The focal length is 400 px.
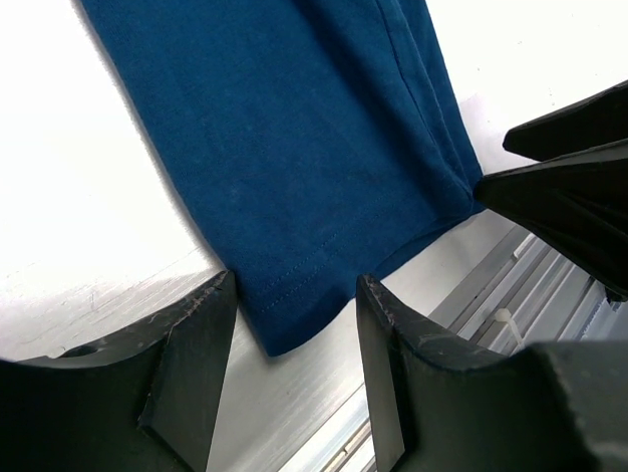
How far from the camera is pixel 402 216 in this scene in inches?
7.50

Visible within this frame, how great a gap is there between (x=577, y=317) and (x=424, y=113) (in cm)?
22.5

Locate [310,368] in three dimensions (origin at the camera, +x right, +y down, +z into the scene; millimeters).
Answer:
(-1, 57, 169)

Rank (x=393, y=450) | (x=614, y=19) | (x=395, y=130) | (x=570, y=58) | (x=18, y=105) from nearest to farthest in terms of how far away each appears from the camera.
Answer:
(x=393, y=450)
(x=18, y=105)
(x=395, y=130)
(x=570, y=58)
(x=614, y=19)

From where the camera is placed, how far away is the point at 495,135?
0.260 meters

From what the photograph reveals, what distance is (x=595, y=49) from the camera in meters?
0.356

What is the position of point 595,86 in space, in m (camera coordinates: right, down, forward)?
(0.251, -0.133, 0.351)

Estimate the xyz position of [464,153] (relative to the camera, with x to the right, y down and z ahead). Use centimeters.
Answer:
(8.2, -4.5, 21.5)

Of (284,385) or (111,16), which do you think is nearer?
(111,16)

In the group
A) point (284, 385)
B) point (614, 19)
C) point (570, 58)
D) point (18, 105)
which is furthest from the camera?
point (614, 19)

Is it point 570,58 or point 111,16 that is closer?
point 111,16

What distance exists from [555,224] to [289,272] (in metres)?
0.124

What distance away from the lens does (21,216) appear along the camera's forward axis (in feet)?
0.385

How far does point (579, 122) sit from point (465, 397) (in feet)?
0.680

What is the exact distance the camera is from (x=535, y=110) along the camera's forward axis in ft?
0.955

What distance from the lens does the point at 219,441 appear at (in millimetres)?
145

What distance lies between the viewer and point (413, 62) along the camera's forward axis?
0.177 m

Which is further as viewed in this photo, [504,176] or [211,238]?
[504,176]

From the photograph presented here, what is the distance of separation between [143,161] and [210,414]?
0.287 feet

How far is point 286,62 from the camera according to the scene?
166 millimetres

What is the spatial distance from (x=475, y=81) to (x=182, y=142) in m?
0.198

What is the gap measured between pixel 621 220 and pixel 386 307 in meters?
0.122

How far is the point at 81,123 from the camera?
0.420 feet
